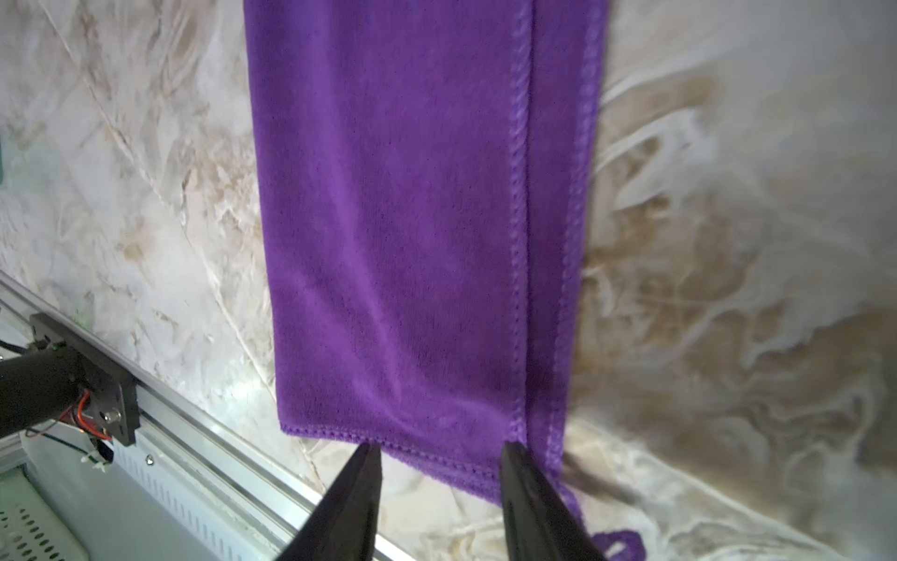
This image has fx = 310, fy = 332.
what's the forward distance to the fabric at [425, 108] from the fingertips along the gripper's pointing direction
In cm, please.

6.6 centimetres.

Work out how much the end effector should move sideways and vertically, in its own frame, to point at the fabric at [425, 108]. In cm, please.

Left: 0.7 centimetres, up: 8.8 centimetres.

